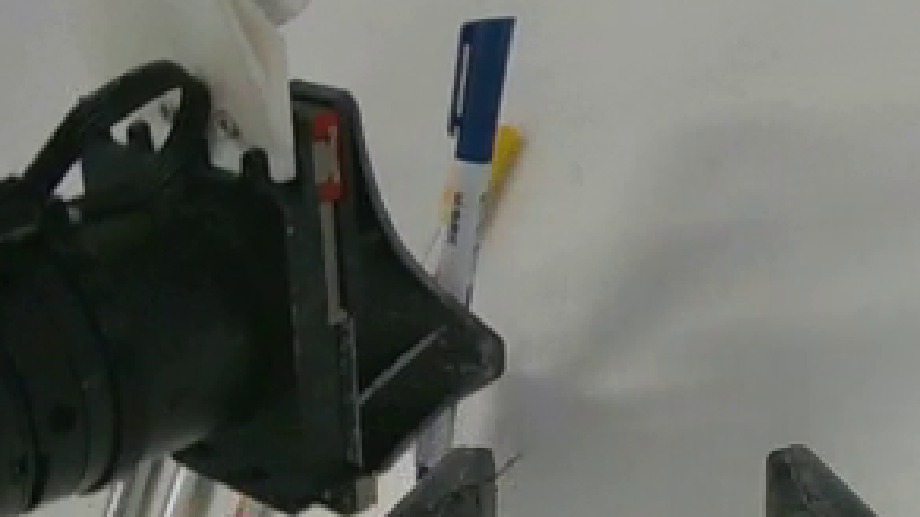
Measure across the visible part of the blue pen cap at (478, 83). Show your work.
Actual span: about 3.8 cm
Edge pixels: (466, 158), (489, 21)
Apparent span = sqrt((489 - 466)^2 + (158 - 21)^2) = 139 px
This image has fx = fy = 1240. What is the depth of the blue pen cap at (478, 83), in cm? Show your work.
Distance = focal length * actual span / apparent span = 1240 * 3.8 / 139 = 33.9 cm
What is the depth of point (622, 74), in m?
0.429
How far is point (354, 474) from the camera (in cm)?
29.2
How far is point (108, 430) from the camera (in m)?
0.242
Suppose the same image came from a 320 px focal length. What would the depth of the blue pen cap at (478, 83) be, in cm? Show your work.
Distance = focal length * actual span / apparent span = 320 * 3.8 / 139 = 8.7 cm
